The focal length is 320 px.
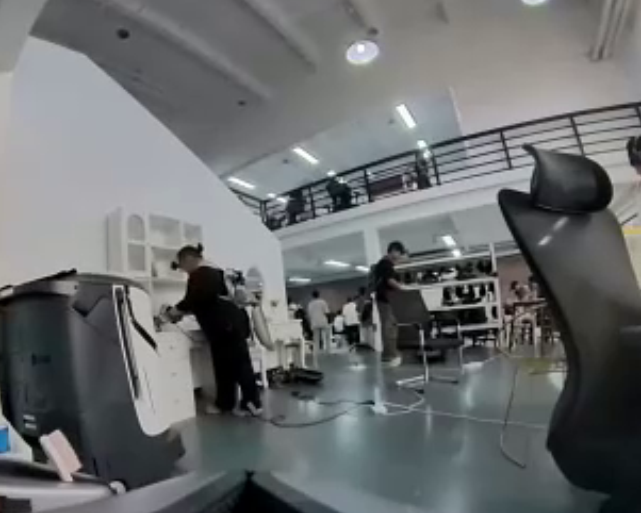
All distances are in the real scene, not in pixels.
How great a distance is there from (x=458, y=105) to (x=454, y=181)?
1614mm

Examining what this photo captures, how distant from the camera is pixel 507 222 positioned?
0.719m

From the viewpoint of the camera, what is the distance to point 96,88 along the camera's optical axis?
2.586m

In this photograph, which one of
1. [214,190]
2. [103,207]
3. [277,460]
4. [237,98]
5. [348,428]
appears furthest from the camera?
[237,98]

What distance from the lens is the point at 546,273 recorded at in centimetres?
65.4

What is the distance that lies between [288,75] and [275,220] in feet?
10.112

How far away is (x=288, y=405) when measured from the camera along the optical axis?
2528mm

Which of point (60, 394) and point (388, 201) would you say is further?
point (388, 201)

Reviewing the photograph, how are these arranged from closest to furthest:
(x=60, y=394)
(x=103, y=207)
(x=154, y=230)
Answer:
(x=60, y=394) < (x=103, y=207) < (x=154, y=230)

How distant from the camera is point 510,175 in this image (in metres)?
4.812

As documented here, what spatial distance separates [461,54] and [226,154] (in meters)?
5.218

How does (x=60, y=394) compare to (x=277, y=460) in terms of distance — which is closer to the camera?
(x=60, y=394)

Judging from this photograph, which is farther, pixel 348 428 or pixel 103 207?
pixel 103 207

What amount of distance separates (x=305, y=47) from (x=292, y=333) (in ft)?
17.113

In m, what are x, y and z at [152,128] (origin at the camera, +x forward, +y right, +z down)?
(3.160, -1.759, -1.464)

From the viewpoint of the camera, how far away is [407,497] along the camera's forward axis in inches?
42.57

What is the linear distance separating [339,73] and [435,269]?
162.89 inches

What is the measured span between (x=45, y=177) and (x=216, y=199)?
2054mm

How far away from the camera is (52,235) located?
193.1 centimetres

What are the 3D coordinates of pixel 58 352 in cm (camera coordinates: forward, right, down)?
(94.8, -101.1, 34.5)

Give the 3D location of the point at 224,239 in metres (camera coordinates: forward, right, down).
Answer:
(3.791, -1.144, -0.228)

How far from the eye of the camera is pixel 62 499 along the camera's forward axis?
11.2 cm

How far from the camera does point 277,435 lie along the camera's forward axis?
1.852 metres
